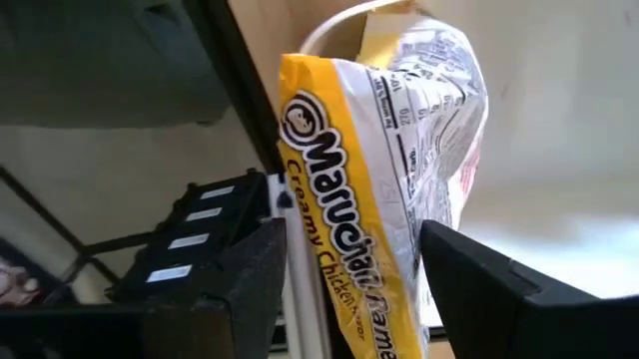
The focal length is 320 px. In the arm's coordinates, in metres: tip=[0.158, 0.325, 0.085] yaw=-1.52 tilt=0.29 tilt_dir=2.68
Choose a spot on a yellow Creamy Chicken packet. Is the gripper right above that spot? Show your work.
Yellow Creamy Chicken packet: pixel (379, 189)
Where the gripper would land: (357, 235)
Error right in the picture ≈ 0.005 m
Error up in the picture ≈ 0.027 m
Picture right, in the arm's axes = (cos(yaw), sin(yaw)) = (cos(-1.52), sin(-1.52)) = (0.051, -0.999)
Picture up, in the arm's axes = (-sin(yaw), cos(yaw)) = (0.999, 0.051)
Move = error right × picture right + error up × picture up = 0.005 × (0.051, -0.999) + 0.027 × (0.999, 0.051) = (0.027, -0.004) m
New position = tip + move = (0.158, 0.325) + (0.027, -0.004) = (0.185, 0.321) m
Distance to move = √(0.027² + (-0.004)²) = 0.027 m
Lined up (within 0.02 m)? 0.027 ≥ 0.02, so no
